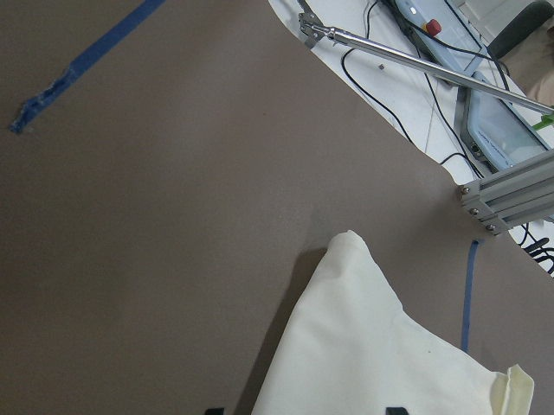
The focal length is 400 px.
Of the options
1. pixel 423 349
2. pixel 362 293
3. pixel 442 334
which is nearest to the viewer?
pixel 362 293

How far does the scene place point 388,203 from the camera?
391mm

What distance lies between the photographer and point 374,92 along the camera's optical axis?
0.641m

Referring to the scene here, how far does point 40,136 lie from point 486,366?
1.387 ft

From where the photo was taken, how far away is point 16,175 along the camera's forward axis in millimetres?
217

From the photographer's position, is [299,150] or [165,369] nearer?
[165,369]

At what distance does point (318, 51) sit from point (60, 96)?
42.9 cm

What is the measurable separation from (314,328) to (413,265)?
0.150 m

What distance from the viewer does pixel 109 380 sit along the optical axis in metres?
0.208

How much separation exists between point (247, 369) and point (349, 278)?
3.70 inches

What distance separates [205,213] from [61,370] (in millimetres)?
122

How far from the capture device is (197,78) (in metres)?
0.312

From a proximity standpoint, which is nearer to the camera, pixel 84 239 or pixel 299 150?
pixel 84 239

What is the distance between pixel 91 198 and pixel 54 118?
54 mm

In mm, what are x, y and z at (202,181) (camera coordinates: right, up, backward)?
(-53, 20, -282)

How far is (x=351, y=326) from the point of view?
28.3cm

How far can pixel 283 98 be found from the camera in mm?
359

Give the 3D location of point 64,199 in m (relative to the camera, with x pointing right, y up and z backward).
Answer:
(-0.120, 0.006, -0.227)

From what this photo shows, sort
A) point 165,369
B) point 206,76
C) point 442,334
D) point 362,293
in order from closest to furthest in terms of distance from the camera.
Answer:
point 165,369 < point 362,293 < point 206,76 < point 442,334

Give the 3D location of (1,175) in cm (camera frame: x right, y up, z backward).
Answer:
(-14.7, 1.9, -21.3)

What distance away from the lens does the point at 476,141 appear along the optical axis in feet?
2.398

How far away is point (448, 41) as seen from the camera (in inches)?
31.63
